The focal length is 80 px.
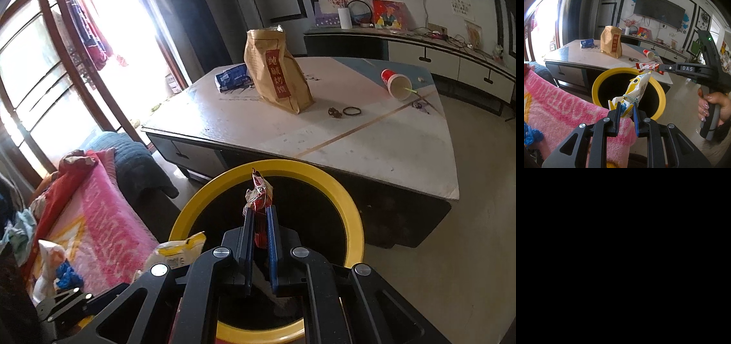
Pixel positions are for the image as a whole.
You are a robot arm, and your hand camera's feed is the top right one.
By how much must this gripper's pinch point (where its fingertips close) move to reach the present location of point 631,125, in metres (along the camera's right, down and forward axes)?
(0.010, 0.050, 0.019)

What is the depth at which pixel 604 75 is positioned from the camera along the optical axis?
0.315 meters

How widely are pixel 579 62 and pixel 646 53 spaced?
0.600 meters

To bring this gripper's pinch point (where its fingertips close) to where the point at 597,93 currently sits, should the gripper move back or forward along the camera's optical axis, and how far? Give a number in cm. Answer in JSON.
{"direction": "forward", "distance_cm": 12.7}

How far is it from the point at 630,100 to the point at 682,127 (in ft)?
3.484

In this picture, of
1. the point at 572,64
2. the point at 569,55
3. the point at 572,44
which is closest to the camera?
the point at 572,64

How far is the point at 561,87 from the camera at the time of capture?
2.536ft

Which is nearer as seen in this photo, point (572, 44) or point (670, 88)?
point (572, 44)

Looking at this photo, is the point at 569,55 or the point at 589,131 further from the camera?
the point at 569,55

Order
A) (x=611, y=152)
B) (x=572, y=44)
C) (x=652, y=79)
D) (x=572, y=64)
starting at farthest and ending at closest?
(x=572, y=44) → (x=572, y=64) → (x=652, y=79) → (x=611, y=152)

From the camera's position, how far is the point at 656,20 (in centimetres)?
141.0

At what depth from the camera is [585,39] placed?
5.265 feet

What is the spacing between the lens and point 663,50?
1589 millimetres

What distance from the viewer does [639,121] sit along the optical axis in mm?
78

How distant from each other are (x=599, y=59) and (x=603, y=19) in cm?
192.2

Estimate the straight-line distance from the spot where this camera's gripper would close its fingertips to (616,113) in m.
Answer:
0.041

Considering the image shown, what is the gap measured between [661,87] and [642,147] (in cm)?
58.3

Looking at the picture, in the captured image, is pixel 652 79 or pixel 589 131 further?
pixel 652 79

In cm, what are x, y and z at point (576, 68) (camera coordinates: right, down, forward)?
(-39.4, -12.8, 52.1)

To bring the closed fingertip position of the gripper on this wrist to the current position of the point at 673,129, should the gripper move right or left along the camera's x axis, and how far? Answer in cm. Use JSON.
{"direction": "right", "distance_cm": 4.5}

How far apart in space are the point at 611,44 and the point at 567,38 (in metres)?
1.387

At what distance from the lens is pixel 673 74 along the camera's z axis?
5.370ft

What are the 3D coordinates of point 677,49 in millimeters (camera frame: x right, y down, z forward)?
(1456, -1019, 1795)

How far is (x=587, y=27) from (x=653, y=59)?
181.4 cm

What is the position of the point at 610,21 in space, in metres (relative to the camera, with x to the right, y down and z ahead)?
(-0.448, -1.709, 1.608)

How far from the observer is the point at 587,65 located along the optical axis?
492 mm

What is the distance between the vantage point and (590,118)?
0.133 metres
